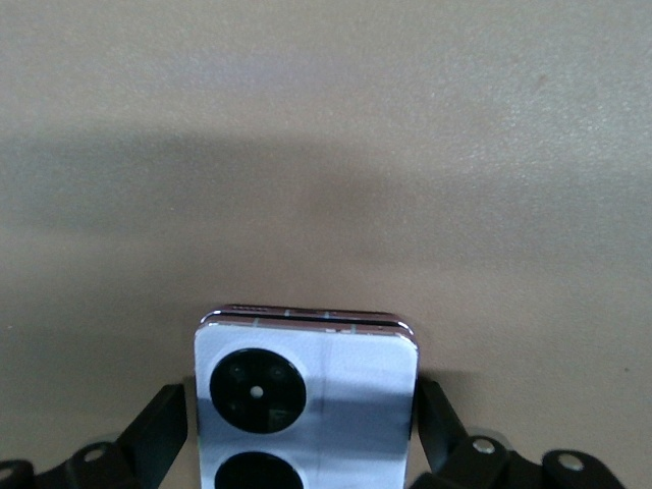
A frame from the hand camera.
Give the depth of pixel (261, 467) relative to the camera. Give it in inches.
5.3in
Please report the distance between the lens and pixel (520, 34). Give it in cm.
11.5cm
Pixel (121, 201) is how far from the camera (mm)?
135mm
